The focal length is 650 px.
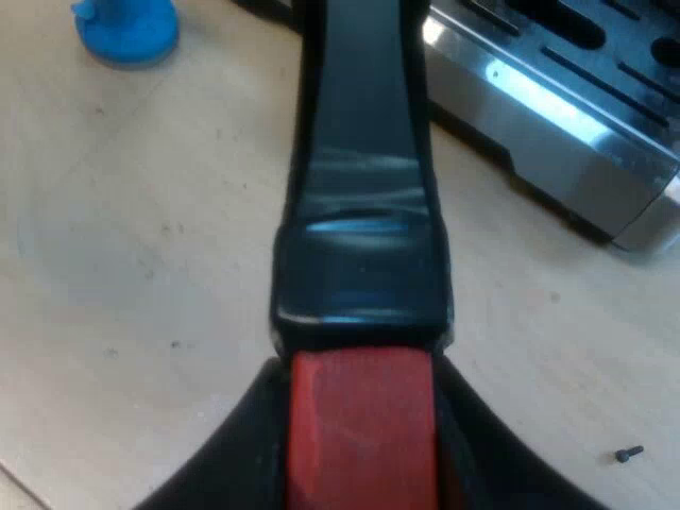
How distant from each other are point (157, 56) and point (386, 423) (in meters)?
0.32

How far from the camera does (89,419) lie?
28.0cm

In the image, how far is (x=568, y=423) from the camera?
0.986 feet

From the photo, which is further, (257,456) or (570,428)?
(570,428)

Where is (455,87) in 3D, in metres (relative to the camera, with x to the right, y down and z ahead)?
(0.051, -0.086, 0.313)

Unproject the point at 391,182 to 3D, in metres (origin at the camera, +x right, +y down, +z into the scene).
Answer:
(0.007, -0.014, 0.108)

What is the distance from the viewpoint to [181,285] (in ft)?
1.01

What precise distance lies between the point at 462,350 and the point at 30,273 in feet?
0.67

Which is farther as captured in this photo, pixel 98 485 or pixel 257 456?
pixel 98 485

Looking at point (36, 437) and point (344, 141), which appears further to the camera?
point (36, 437)

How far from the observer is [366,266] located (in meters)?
0.10

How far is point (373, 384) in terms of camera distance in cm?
9.5

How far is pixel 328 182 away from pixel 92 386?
0.22 metres

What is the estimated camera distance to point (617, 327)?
0.32m

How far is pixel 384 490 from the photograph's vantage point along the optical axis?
0.293 feet

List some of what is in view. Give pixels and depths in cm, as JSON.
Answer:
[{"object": "blue tamper", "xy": [125, 27], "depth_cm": 33.9}]

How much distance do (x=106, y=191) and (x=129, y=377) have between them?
0.10 m

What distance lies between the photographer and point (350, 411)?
3.67 inches
